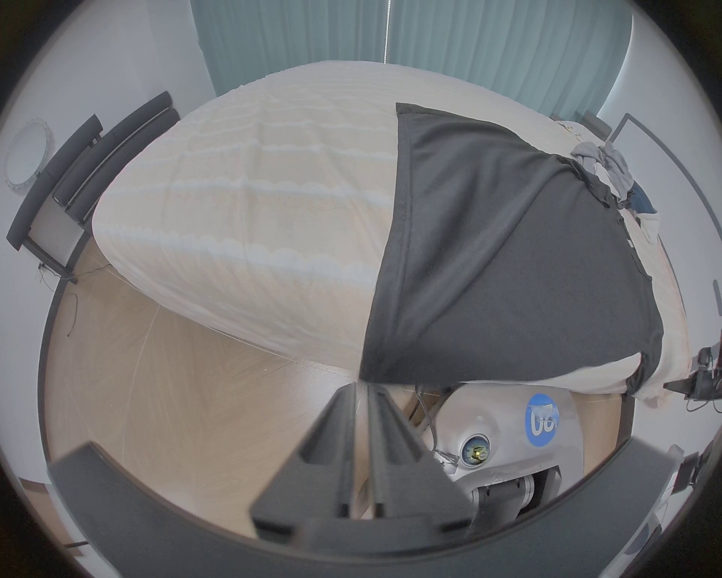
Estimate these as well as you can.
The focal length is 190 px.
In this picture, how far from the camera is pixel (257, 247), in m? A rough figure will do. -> 0.14 meters.
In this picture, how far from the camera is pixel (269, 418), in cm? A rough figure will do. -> 42 centimeters.
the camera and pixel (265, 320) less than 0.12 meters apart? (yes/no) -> No.
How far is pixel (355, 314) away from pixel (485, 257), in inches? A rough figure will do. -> 5 inches.
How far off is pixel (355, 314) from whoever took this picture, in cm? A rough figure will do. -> 14 centimeters.
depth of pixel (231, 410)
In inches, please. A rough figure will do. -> 17 inches.
